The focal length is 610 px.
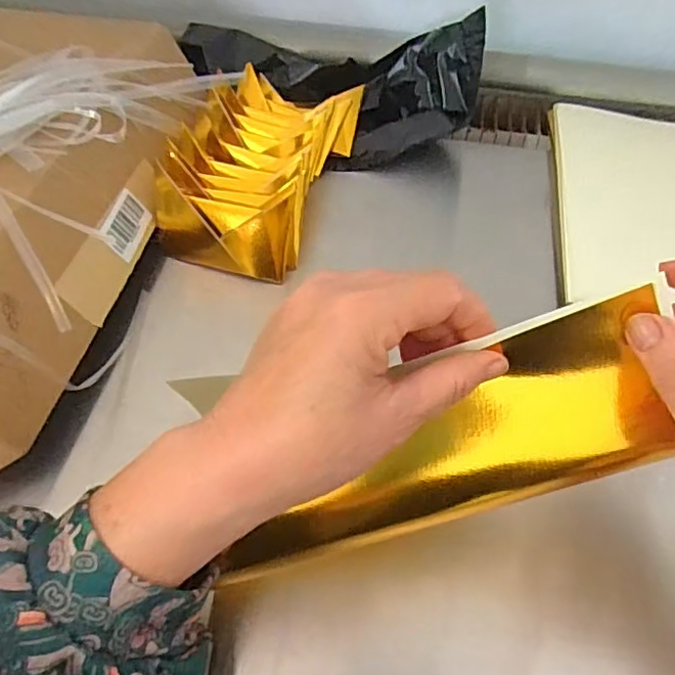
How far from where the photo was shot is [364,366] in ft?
0.74

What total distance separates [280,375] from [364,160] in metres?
0.35

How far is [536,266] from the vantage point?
48.0 centimetres

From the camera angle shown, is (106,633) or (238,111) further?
(238,111)

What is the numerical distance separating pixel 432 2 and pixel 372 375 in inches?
19.74

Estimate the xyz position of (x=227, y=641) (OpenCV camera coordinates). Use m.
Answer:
(-0.057, 0.157, 0.313)

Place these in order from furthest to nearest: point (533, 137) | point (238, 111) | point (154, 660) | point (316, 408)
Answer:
point (533, 137) > point (238, 111) > point (154, 660) > point (316, 408)

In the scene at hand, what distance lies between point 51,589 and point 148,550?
0.04 m

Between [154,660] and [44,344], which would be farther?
[44,344]

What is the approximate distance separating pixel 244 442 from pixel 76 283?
0.21 meters

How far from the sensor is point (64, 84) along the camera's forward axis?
16.79 inches

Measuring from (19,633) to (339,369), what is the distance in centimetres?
14.3

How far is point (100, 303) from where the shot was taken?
400mm

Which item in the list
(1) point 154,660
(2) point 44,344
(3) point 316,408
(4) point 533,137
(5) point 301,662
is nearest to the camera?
(3) point 316,408

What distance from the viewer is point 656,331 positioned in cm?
25.0

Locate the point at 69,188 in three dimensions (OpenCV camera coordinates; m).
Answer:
(-0.172, -0.095, 0.392)

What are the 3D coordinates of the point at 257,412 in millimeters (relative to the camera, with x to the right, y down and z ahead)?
(-31, 29, 233)

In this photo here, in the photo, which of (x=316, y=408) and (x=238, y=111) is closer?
(x=316, y=408)

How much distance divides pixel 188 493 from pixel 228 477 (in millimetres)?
16

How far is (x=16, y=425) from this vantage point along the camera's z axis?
0.34 metres

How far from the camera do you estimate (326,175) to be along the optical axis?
0.53 metres

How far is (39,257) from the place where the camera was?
0.36 m

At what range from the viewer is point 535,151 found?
22.33 inches
